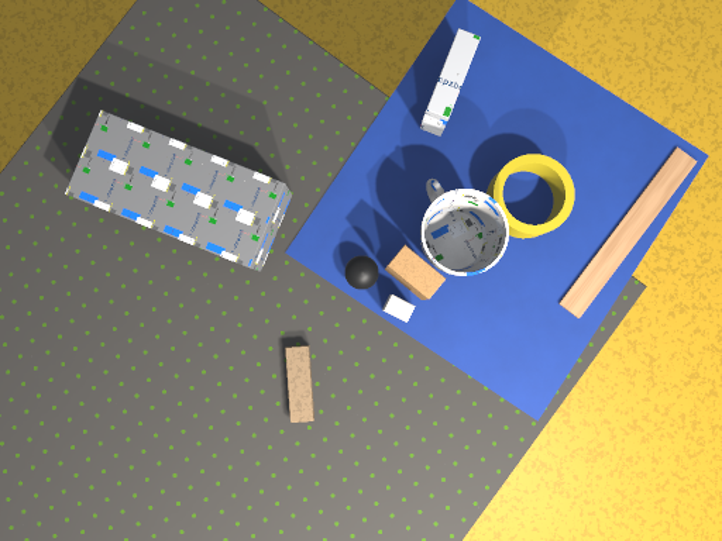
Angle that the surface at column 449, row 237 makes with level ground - 0 deg
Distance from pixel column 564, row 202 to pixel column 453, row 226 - 13.8 cm
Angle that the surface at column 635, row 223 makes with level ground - 0 deg
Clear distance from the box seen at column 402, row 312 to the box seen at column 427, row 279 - 1.3 cm
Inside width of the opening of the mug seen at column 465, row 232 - 9.3 cm
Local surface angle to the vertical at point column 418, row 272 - 90 deg
